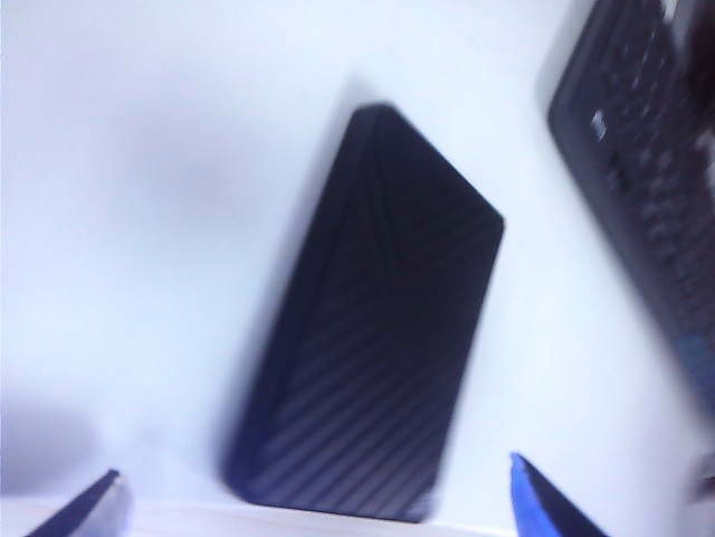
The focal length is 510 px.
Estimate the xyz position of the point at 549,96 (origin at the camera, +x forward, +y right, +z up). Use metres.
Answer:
(0.243, 0.087, 0.083)

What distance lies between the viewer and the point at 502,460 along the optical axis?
0.750 ft

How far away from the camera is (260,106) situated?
0.14 metres

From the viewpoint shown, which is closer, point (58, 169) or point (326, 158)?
point (58, 169)

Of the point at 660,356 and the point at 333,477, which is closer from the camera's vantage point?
the point at 333,477

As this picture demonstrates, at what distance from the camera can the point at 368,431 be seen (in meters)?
0.15

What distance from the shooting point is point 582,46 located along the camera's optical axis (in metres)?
0.24

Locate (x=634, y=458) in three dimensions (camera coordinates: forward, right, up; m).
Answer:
(0.341, 0.179, -0.126)

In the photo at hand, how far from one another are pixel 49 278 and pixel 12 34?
0.05 m

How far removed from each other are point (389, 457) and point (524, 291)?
11.2cm

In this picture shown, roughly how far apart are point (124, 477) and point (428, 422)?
0.10 meters

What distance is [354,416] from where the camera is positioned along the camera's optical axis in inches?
5.89

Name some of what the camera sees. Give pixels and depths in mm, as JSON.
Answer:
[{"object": "portable hard drive", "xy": [375, 326], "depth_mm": 153}, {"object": "keyboard", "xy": [642, 189], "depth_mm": 284}]

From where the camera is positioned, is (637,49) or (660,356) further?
(660,356)

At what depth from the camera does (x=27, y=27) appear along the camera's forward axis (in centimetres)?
9.8

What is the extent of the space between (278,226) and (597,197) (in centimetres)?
19.5

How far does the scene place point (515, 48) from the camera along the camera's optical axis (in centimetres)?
22.1

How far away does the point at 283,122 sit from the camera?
5.52 inches
